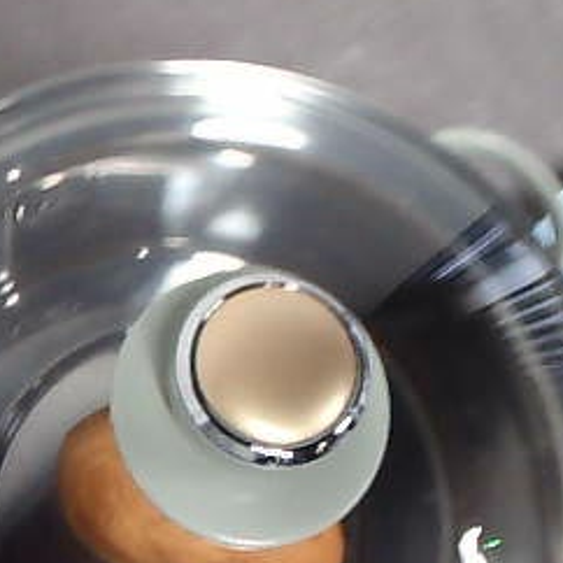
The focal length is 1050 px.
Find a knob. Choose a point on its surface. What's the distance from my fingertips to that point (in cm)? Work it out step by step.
Where the fingertips would meet: at (298, 368), depth ~ 13.3 cm
Knob: at (278, 375), depth ~ 24.7 cm
Ahead = object depth - fingertip depth = 24.7 - 13.3 = 11.4 cm
Right of the fingertips ~ -0.5 cm
Down from the fingertips ~ 2.5 cm
Distance = sqrt(ahead**2 + right**2 + down**2) = sqrt(11.4**2 + (-0.5)**2 + 2.5**2) = 11.7 cm
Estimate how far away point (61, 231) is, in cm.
33.0
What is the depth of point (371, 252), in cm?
35.4
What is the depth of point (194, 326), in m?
0.250
